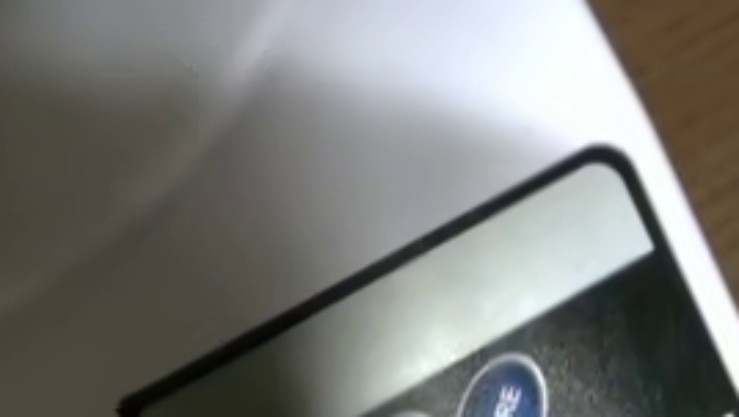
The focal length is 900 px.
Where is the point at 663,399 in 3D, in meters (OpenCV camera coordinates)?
(0.037, 0.024, 0.116)

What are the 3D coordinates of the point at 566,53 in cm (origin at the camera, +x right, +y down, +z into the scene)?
(2.4, -1.9, 11.3)

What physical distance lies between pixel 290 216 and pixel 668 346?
5.1 cm

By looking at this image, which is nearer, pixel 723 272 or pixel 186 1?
pixel 186 1

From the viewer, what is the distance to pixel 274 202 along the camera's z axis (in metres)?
0.106

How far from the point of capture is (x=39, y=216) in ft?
0.327

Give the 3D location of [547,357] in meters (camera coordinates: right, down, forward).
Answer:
(0.022, 0.018, 0.112)

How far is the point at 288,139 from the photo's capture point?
0.348ft

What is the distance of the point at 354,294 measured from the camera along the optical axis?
10.7cm

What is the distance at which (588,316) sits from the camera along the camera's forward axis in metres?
0.113

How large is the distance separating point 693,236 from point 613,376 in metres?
0.021

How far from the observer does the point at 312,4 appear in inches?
4.22

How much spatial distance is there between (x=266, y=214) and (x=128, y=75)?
2.3cm

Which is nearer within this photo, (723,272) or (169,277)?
(169,277)

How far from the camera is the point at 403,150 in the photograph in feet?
0.357

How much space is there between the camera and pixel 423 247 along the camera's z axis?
0.109m

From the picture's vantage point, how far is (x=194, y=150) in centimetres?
10.4

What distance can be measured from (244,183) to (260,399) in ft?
0.083

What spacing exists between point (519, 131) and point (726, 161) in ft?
0.148

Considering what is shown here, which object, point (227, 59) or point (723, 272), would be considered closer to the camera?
point (227, 59)
